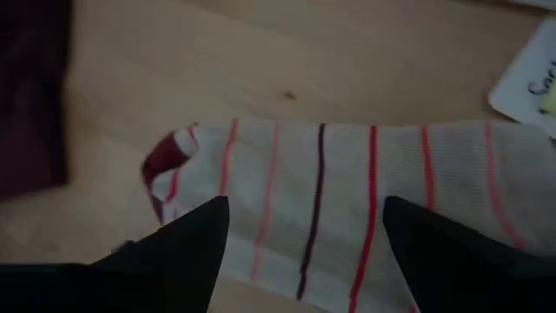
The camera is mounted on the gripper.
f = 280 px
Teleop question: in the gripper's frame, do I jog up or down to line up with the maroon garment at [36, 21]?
up

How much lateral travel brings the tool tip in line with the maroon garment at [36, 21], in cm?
16.2 cm to the left

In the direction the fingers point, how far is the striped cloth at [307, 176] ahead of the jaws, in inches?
0.7 in

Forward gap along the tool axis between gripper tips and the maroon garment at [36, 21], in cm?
9.5 cm

